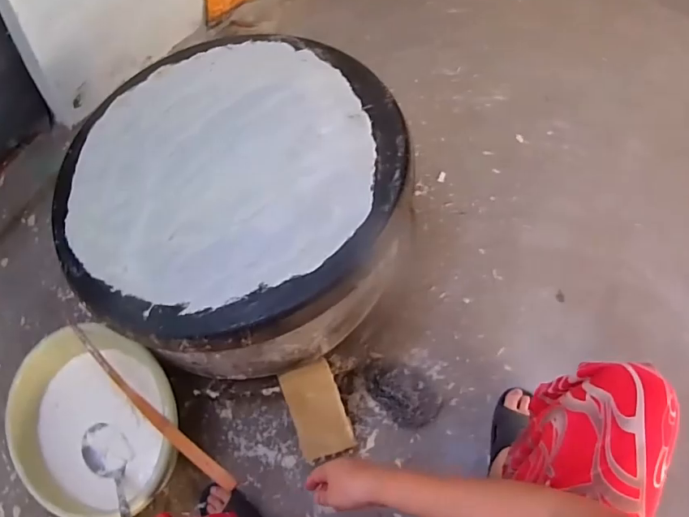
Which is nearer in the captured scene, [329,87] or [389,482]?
[389,482]

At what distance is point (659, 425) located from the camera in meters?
0.391

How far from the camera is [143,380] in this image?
742 mm

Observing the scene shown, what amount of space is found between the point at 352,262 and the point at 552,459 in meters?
0.346

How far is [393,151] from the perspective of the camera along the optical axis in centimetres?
73.4

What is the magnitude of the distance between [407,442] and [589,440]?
427 mm

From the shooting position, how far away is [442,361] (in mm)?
874

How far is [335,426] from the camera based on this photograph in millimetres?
760

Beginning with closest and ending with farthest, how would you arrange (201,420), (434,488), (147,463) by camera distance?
(434,488) → (147,463) → (201,420)

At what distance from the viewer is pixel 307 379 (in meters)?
0.752

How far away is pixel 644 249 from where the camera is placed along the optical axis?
3.269ft

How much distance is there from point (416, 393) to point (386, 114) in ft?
1.532

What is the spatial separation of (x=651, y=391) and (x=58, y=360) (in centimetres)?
86.5

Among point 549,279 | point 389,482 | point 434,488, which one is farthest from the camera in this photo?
point 549,279

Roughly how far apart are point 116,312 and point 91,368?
27.7 cm

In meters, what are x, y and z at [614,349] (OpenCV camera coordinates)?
(0.529, 0.195, 0.883)

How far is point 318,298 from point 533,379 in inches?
18.23

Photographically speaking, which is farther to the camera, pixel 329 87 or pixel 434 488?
pixel 329 87

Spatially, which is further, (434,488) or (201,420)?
(201,420)

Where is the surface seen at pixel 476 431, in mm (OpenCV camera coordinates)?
(215, 302, 801)

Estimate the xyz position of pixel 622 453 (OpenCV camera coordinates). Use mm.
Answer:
(252, 193, 394)

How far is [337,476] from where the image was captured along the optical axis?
521 millimetres

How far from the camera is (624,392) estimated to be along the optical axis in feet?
1.355
